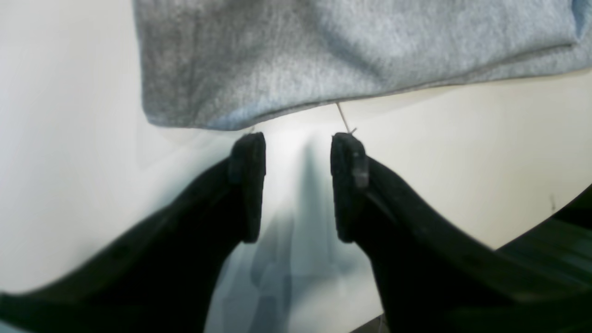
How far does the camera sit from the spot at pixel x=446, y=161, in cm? 18.2
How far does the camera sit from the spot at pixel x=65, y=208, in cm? 13.6
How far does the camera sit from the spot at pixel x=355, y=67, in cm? 14.4
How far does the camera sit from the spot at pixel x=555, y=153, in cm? 20.2
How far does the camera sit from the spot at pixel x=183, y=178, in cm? 14.7
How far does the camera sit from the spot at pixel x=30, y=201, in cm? 13.2
